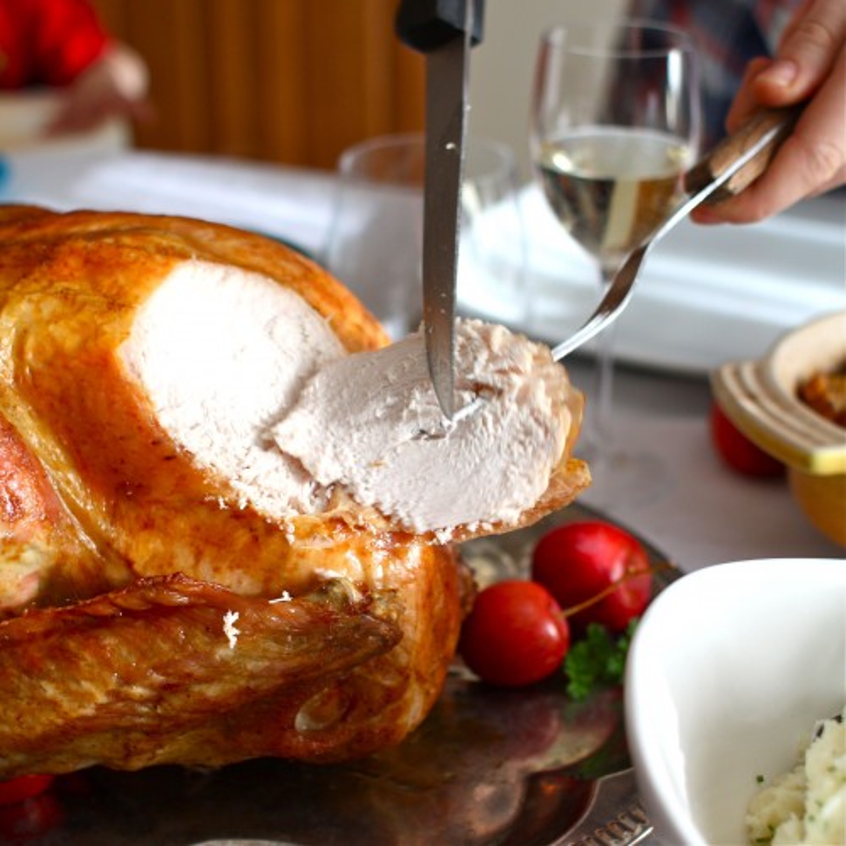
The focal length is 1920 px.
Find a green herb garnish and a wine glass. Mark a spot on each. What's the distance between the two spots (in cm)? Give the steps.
Green herb garnish: at (596, 660), depth ≈ 63.3 cm
Wine glass: at (615, 180), depth ≈ 72.8 cm
Difference across the image ≈ 17.1 cm
Depth difference = 72.8 - 63.3 = 9.5 cm
Distance = √(difference across the image² + depth difference²) = √(17.1² + 9.5²) = 19.6 cm
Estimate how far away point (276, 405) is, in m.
0.58
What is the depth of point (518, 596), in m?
0.64
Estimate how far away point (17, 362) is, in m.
0.56
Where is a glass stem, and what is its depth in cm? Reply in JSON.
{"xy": [604, 378], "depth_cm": 79.5}
